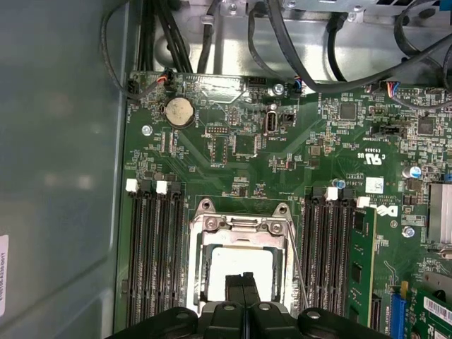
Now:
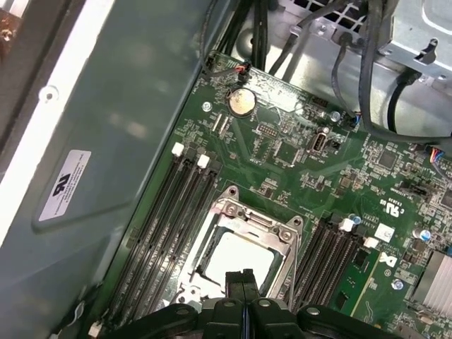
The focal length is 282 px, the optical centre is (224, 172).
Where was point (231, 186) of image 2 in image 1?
[202, 199]
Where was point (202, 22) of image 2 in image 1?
[101, 50]
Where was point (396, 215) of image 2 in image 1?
[379, 162]
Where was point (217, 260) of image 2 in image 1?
[216, 280]
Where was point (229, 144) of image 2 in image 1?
[183, 159]
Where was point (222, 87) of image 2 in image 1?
[155, 105]
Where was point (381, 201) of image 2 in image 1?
[359, 155]
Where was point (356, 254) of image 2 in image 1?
[354, 219]
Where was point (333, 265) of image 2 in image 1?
[336, 238]
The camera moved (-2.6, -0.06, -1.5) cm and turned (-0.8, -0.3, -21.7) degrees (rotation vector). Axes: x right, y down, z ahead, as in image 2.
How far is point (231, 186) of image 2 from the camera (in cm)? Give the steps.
Match in image 1: (202, 199)
Lens distortion: small
Corrected for the turn = (202, 199) rotated by (0.8, 0.3, 21.7) degrees = (196, 185)
Parallax in x = 196 - 231 = -35 px
Pixels from centre = 196 - 224 = -28 px
Depth = (focal length * move right - pixels from centre * move ahead) / parallax = (282 * (-2.6) - (-28) * (-1.5)) / (-35) = (-733.2 - 42) / (-35) = -775.2 / (-35) = 22.1 cm
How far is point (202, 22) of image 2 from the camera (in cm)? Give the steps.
Match in image 1: (101, 50)
Lens distortion: small
Corrected for the turn = (101, 50) rotated by (0.8, 0.3, 21.7) degrees = (157, 9)
Parallax in x = 157 - 202 = -45 px
Pixels from centre = 157 - 224 = -67 px
Depth = (focal length * move right - pixels from centre * move ahead) / parallax = (282 * (-2.6) - (-67) * (-1.5)) / (-45) = (-733.2 - 100.5) / (-45) = -833.7 / (-45) = 18.5 cm
